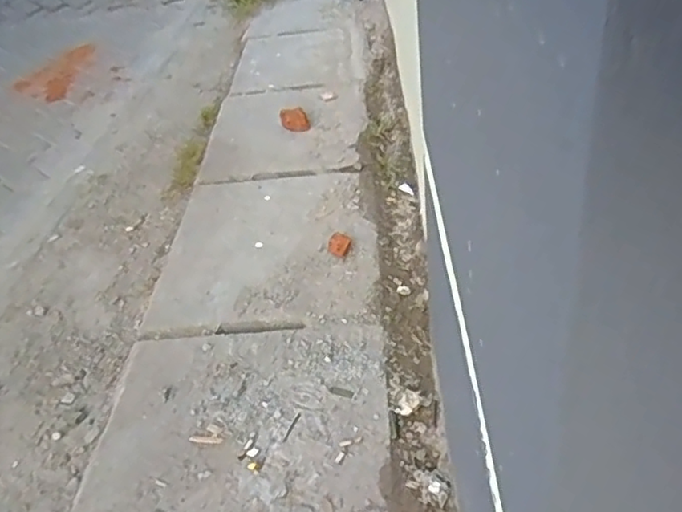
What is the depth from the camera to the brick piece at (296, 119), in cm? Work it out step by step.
Edge pixels: (280, 119), (309, 120)
Actual size parallel to the image plane ≈ 8.9 cm
Apparent size = √((309 − 280)² + (120 − 119)²) = 29 px
Focal length ≈ 610 px
Depth = focal length × actual size / apparent size = 610 × 8.9 / 29 = 187.2 cm
